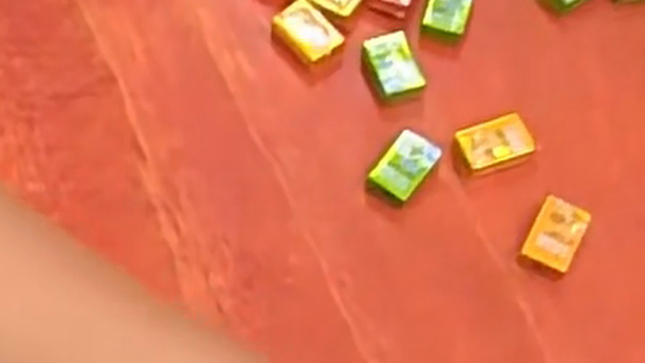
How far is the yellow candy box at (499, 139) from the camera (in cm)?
35.5
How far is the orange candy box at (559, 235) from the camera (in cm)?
34.2
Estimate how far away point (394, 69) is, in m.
0.360
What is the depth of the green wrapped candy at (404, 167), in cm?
34.9
